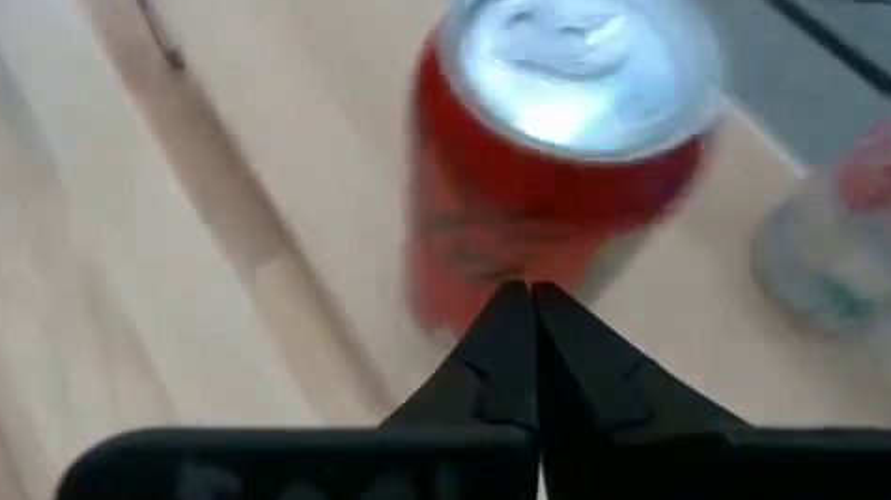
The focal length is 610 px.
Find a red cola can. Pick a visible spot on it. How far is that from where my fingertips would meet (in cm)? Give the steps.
Where the fingertips would meet: pixel (530, 307), depth ≈ 10.9 cm
Red cola can: pixel (570, 69), depth ≈ 11.7 cm
Ahead = object depth - fingertip depth = 11.7 - 10.9 = 0.8 cm
Right of the fingertips ≈ 0.9 cm
Down from the fingertips ≈ -4.5 cm
Straight-line distance = √(ahead² + right² + down²) = √(0.8² + 0.9² + (-4.5)²) = 4.7 cm
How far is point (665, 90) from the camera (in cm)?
11.8
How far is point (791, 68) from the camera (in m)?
1.562
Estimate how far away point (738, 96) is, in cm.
150.0
